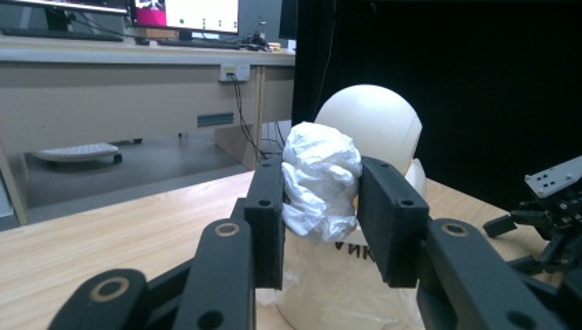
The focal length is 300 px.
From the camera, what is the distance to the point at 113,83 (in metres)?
1.28

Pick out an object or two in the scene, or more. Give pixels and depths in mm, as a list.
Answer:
- crumpled white paper wad [319, 179]: 96 mm
- bin [371, 121]: 238 mm

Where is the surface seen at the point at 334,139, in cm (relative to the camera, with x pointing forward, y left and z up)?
(10.4, -1.5, 0.9)

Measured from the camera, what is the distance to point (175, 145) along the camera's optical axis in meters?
2.19

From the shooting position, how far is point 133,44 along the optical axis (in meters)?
1.41

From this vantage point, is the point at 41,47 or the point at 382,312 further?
the point at 41,47

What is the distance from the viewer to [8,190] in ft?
3.92

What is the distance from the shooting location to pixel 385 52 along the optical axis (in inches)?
47.67

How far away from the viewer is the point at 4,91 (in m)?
1.10

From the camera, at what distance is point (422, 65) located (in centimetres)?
109.3

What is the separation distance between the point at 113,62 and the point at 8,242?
109.8cm

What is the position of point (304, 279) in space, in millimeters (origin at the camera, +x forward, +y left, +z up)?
(242, -10, -93)

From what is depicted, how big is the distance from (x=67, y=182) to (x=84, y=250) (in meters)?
1.55

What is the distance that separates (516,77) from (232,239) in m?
1.08

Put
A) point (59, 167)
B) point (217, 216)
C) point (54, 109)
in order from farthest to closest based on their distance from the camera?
point (59, 167)
point (54, 109)
point (217, 216)

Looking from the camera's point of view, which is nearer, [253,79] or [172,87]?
[172,87]

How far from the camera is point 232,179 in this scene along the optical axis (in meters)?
0.56

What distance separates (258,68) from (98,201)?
3.499 feet
